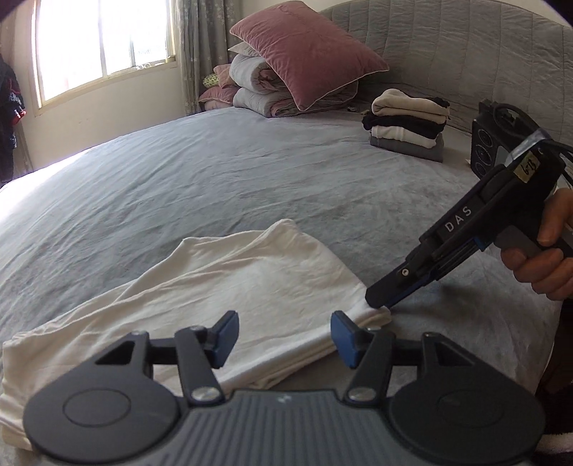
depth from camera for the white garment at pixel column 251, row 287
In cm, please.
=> 23.5
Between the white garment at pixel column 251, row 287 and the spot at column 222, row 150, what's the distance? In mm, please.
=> 508
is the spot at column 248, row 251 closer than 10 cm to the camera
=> No.
